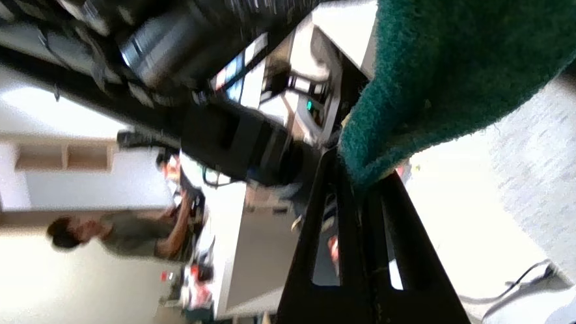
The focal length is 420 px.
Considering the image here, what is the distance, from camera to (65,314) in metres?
3.800

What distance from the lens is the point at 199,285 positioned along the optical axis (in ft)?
5.628

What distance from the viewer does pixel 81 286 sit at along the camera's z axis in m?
3.721

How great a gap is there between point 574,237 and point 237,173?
312mm

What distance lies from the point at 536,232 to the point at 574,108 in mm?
84

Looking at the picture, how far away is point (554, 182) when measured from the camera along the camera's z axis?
25.8cm

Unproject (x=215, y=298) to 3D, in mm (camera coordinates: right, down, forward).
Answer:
(-288, 548, 1683)

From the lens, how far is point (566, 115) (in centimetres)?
25.1

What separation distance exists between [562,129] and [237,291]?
157.9cm

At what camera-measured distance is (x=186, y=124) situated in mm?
410

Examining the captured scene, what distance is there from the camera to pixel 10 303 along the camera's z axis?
3.581 meters

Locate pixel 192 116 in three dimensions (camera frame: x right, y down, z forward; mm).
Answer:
(-90, -43, 412)

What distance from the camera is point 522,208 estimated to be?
28.1 cm

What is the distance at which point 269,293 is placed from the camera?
1.780 meters

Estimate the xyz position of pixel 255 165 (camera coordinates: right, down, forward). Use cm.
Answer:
(-3.5, 0.4, 46.2)

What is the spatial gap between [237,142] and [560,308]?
862mm
